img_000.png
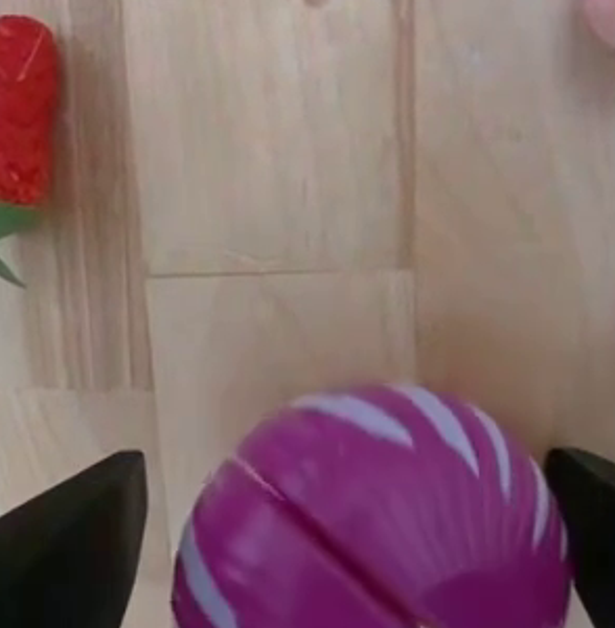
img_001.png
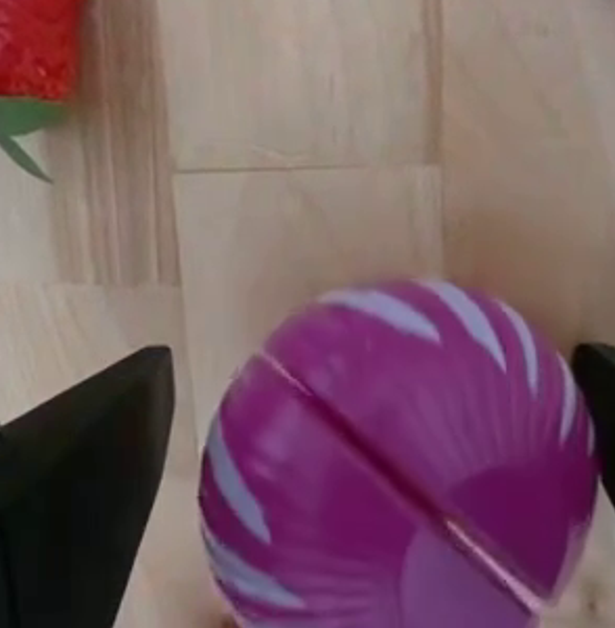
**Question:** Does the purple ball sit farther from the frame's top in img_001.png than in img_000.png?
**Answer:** no

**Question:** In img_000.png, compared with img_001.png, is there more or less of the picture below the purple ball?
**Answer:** less

